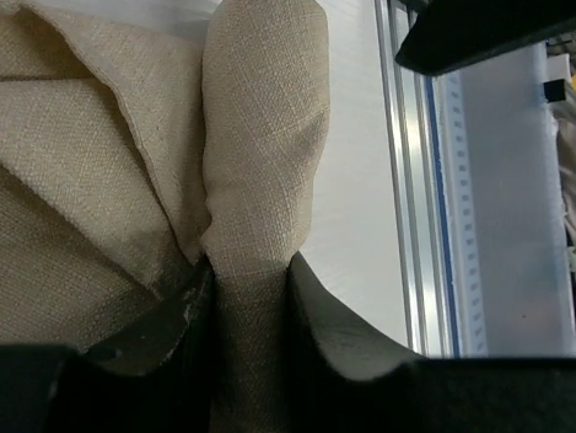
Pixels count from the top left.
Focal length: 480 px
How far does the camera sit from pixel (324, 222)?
214 millimetres
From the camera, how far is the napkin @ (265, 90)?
130 millimetres
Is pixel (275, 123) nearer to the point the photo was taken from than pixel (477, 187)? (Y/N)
Y
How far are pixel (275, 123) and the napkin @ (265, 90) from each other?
10 millimetres
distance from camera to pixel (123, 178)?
120 millimetres
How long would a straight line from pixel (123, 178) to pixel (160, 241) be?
21 millimetres
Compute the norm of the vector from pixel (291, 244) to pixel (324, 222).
86 millimetres
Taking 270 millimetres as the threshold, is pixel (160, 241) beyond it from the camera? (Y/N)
N
